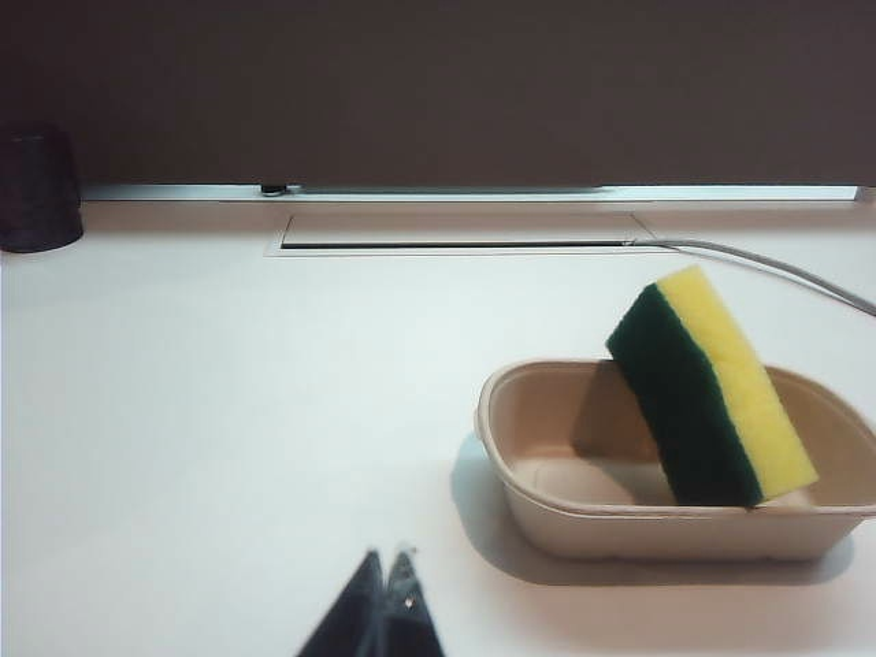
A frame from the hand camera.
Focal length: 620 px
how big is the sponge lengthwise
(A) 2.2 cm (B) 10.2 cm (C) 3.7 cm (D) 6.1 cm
(B) 10.2 cm
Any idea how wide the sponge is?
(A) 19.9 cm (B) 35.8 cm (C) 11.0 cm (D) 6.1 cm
(D) 6.1 cm
